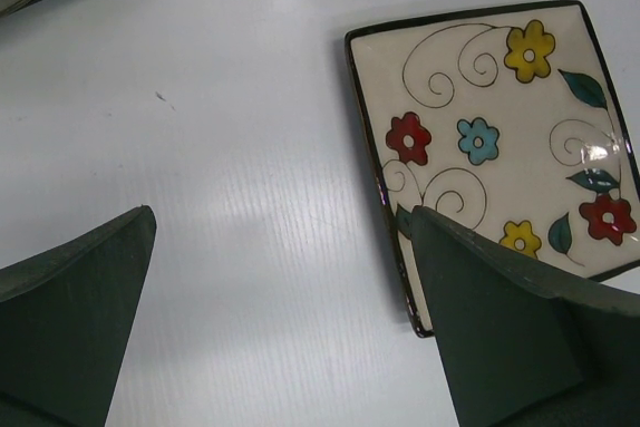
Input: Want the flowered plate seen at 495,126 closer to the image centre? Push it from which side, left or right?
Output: right
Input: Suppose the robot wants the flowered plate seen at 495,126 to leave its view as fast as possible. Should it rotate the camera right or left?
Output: left
